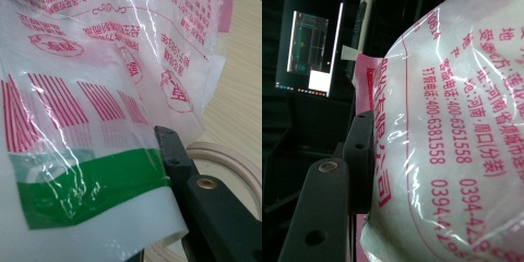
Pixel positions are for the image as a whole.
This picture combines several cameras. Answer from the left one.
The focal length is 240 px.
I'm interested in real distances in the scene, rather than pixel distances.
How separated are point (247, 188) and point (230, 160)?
17mm

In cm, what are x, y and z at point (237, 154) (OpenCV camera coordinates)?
(6.3, 1.4, 13.9)

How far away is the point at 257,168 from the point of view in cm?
13.2

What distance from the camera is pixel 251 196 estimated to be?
0.129 meters

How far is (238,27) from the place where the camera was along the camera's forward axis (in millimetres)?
408

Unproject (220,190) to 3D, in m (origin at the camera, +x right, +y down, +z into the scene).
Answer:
(0.026, 0.017, 0.069)

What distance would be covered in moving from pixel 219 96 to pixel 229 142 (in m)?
0.074

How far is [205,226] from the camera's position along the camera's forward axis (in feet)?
0.194

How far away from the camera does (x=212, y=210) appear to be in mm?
61

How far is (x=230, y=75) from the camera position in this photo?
32.8 centimetres

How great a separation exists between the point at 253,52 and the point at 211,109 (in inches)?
5.65

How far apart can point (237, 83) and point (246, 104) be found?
0.040 meters

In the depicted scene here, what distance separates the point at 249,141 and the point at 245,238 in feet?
0.744

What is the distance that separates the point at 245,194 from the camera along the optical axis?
0.435 ft

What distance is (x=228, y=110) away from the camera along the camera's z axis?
28.6 centimetres

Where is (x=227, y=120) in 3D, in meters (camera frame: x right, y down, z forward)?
(0.113, -0.012, 0.276)

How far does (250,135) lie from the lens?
0.259 metres
